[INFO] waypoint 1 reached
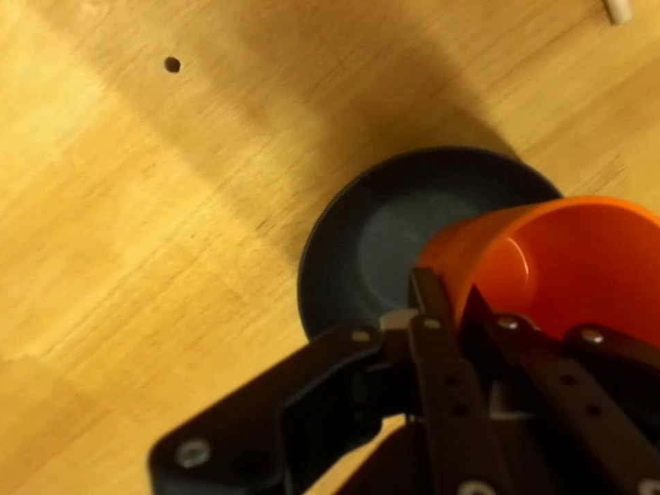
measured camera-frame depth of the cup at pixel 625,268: 17.6 cm
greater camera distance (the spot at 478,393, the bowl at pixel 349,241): the bowl at pixel 349,241
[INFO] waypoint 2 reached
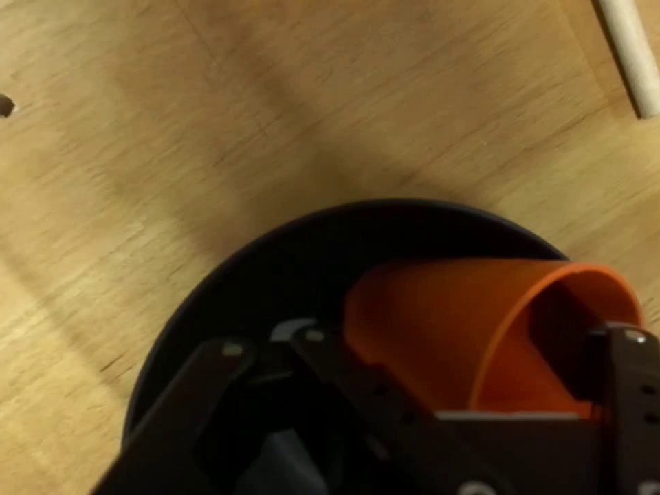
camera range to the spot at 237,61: 20.6 cm
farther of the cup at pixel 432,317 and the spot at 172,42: the spot at 172,42
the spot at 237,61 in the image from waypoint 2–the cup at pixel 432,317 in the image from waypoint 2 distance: 13.0 cm
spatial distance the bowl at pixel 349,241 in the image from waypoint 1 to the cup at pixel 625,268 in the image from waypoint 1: 17.9 cm
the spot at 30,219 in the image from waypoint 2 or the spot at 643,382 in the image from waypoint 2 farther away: the spot at 30,219 in the image from waypoint 2
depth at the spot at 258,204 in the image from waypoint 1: 33.8 cm
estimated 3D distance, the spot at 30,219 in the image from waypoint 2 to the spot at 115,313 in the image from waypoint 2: 4.9 cm
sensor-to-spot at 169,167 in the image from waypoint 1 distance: 32.8 cm
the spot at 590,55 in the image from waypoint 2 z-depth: 21.6 cm
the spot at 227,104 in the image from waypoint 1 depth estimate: 31.5 cm
